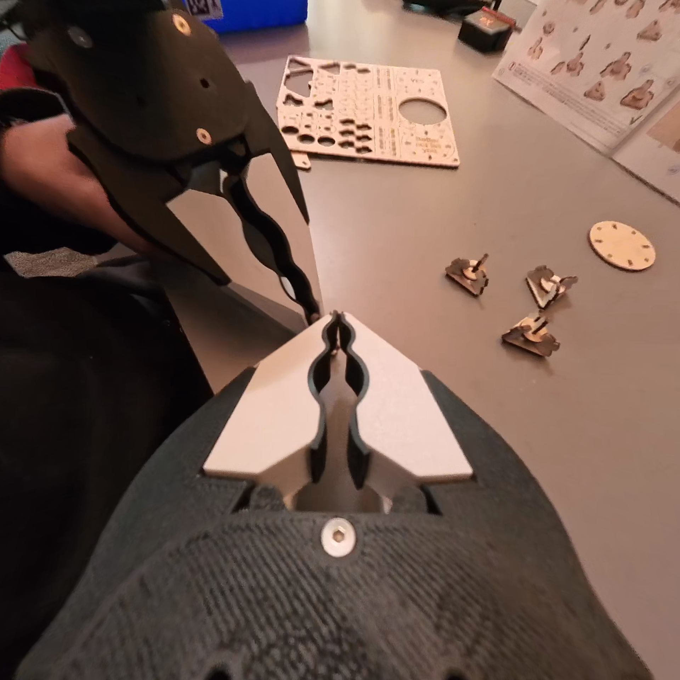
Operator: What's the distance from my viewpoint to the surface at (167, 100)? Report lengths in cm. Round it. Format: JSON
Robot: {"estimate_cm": 12}
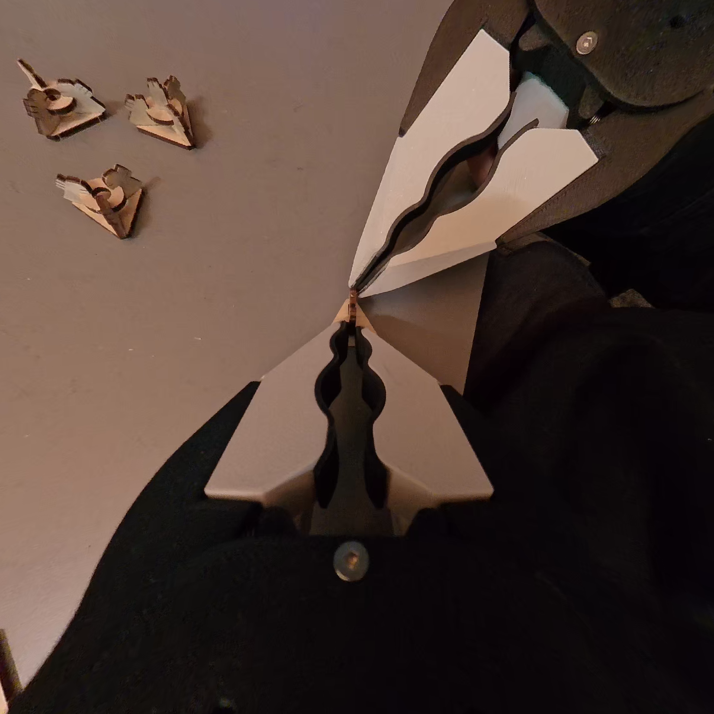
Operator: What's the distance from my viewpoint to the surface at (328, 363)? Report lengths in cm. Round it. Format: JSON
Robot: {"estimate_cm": 10}
